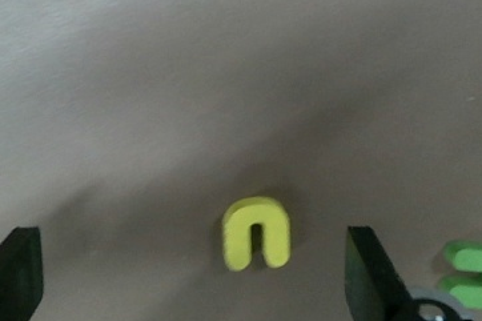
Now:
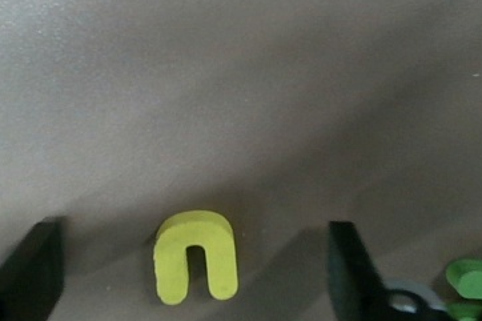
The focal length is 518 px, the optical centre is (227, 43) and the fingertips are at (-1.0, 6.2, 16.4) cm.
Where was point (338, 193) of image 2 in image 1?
[365, 186]
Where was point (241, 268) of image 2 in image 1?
[294, 241]
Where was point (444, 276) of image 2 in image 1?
[443, 253]
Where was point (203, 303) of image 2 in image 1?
[259, 270]
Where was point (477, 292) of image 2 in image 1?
[468, 265]
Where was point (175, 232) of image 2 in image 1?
[242, 213]
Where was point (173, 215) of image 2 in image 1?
[240, 199]
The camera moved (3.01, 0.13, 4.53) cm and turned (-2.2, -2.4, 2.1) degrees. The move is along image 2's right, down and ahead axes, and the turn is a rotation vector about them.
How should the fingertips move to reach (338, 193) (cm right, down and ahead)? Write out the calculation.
Match in image 1: (365, 186)
Lens distortion: small
With the camera's turn undone = (365, 186) rotated by (2.2, 2.4, -2.1) degrees = (392, 161)
Shift in x = 392 - 338 = 54 px
Pixels from centre = 392 - 227 = 165 px
Depth = (focal length * move right - pixels from centre * move ahead) / shift = (518 * 3.01 - 165 * 4.53) / 54 = (1559.18 - 747.45) / 54 = 811.73 / 54 = 15.0 cm
Right of the camera = (x - centre x) * depth / focal length = (338 - 227) * 15.0 / 518 = 3.2 cm
Down from the camera = (y - centre y) * depth / focal length = (193 - 43) * 15.0 / 518 = 4.3 cm
From the fingertips = (right, down, depth) - fingertips = (3.2, 4.3, 15.0) - (-1.0, 6.2, 16.4) = (4.2, -1.9, -1.4) cm
If I closed now, would that point be between the fingertips? no
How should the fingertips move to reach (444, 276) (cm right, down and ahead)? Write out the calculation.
Match in image 1: (443, 253)
Lens distortion: small
With the camera's turn undone = (443, 253) rotated by (2.2, 2.4, -2.1) degrees = (473, 225)
Shift in y = 225 - 276 = -51 px
Pixels from centre = 225 - 43 = 182 px
Depth = (focal length * move down - pixels from centre * move ahead) / shift = (518 * 0.13 - 182 * 4.53) / (-51) = (67.34 - 824.46) / (-51) = -757.12 / (-51) = 14.8 cm
Right of the camera = (x - centre x) * depth / focal length = (444 - 227) * 14.8 / 518 = 6.2 cm
Down from the camera = (y - centre y) * depth / focal length = (276 - 43) * 14.8 / 518 = 6.7 cm
From the fingertips = (right, down, depth) - fingertips = (6.2, 6.7, 14.8) - (-1.0, 6.2, 16.4) = (7.2, 0.5, -1.6) cm
If I closed now, would that point be between the fingertips? no
